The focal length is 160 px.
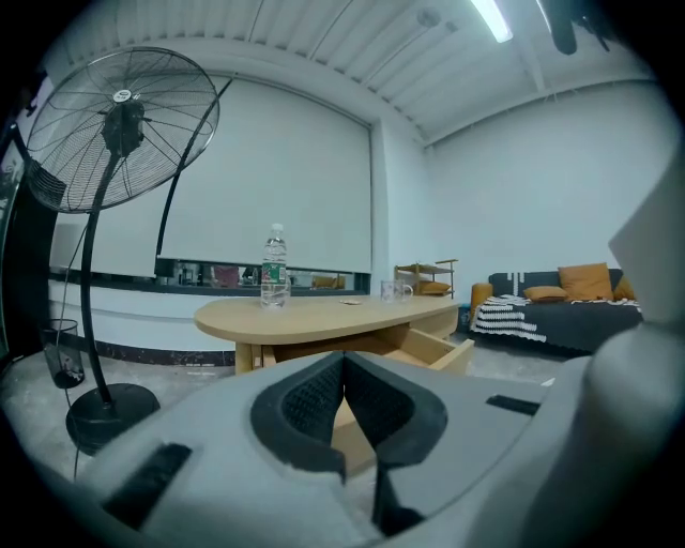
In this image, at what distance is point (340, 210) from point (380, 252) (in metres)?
0.556

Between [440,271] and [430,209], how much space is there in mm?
972

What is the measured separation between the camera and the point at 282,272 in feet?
1.331

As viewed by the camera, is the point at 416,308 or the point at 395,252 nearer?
the point at 416,308

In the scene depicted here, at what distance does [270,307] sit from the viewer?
1.288 feet

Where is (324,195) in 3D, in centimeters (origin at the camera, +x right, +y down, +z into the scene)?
(-16.3, -70.6, 136.0)

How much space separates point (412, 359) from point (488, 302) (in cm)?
124.1

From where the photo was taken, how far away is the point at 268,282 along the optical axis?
1.268 feet

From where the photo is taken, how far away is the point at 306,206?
4.162 feet

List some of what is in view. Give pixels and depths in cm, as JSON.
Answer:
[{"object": "drawer", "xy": [435, 348], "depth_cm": 31.8}]

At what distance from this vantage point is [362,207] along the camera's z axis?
159.7 centimetres

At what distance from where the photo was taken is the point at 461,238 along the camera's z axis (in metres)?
1.773

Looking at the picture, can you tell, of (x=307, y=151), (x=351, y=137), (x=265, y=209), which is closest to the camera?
(x=265, y=209)

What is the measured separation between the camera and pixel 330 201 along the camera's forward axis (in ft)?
4.562

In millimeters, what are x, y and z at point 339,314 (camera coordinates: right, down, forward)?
(-8, 95, 377)

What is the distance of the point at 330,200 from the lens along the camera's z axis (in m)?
1.391

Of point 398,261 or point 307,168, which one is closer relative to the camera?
point 307,168

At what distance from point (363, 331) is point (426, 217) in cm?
206.7
